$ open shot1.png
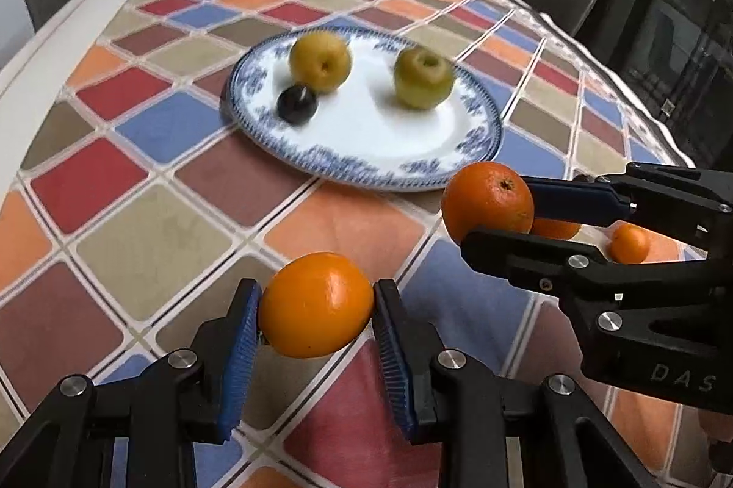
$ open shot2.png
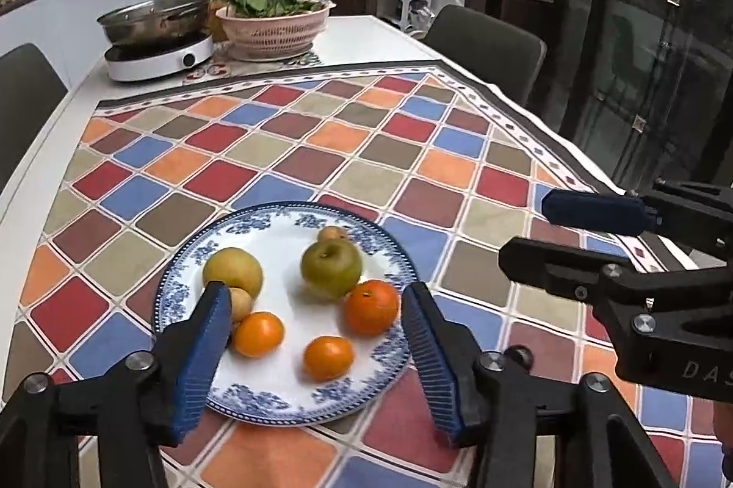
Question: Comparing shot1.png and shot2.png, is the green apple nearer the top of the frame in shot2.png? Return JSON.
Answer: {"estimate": "no"}

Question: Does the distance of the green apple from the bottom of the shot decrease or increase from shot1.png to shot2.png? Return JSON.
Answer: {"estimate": "decrease"}

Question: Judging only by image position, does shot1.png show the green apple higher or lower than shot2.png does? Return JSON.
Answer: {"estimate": "higher"}

